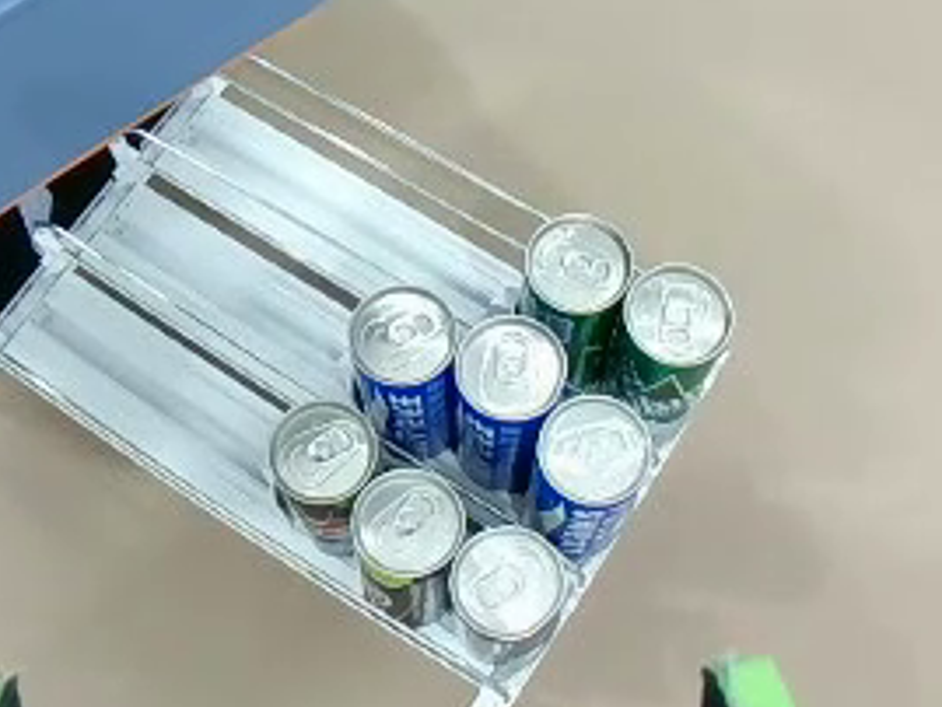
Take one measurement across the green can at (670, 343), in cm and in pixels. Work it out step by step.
True size ≈ 5.0 cm
Opposite edges: (622, 319), (716, 366)
Size in pixels = √((716 - 622)² + (366 - 319)²) = 105 px
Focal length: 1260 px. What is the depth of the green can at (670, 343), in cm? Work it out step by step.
Distance from the camera = focal length × true size / size in pixels = 1260 × 5.0 / 105 = 60.0 cm
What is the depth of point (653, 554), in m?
0.674
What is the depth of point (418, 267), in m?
0.743
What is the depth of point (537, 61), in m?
0.798
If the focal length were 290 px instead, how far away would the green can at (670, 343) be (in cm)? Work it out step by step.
Distance from the camera = focal length × true size / size in pixels = 290 × 5.0 / 105 = 13.8 cm
